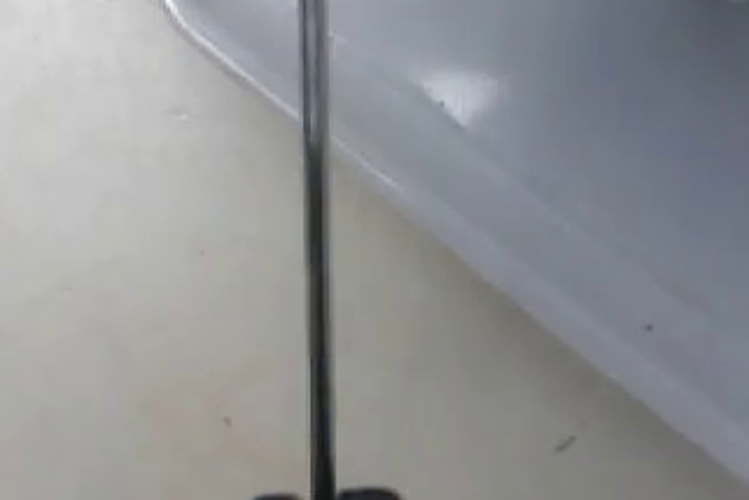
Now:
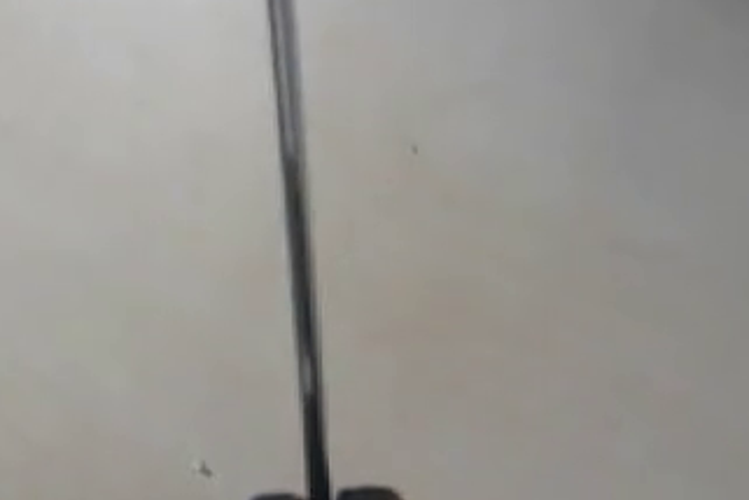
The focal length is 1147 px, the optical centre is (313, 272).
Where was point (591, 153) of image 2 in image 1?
[367, 425]
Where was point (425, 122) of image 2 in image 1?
[232, 398]
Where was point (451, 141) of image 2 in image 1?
[254, 414]
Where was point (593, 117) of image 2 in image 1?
[367, 395]
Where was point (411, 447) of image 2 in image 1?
out of view
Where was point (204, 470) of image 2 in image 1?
out of view
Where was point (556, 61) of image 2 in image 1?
[333, 346]
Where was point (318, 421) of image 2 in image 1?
out of view
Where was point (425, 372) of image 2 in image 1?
out of view
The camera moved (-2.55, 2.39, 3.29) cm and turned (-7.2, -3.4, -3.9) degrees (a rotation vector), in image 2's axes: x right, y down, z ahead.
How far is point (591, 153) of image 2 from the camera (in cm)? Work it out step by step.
In image 1: (367, 425)
Lens distortion: small
Without the rotation = (367, 425) rotated by (7.2, 3.4, 3.9) degrees = (429, 286)
Shift in x = 429 - 591 = -162 px
Pixels from centre = 429 - 313 = 116 px
Depth = (focal length × move right - pixels from centre × move ahead) / shift = (1147 × (-2.55) - 116 × 3.29) / (-162) = (-2924.85 - 381.64) / (-162) = -3306.49 / (-162) = 20.4 cm
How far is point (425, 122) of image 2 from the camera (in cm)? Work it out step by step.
In image 1: (232, 398)
Lens distortion: small
Without the rotation = (232, 398) rotated by (7.2, 3.4, 3.9) degrees = (297, 250)
Shift in x = 297 - 425 = -128 px
Pixels from centre = 297 - 313 = -16 px
Depth = (focal length × move right - pixels from centre × move ahead) / shift = (1147 × (-2.55) - (-16) × 3.29) / (-128) = (-2924.85 - (-52.64)) / (-128) = -2872.21 / (-128) = 22.4 cm
